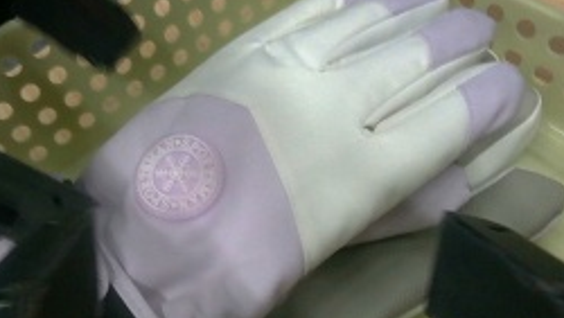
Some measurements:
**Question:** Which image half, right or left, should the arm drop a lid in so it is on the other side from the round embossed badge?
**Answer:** Right

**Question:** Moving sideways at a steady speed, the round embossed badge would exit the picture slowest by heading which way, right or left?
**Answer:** Right

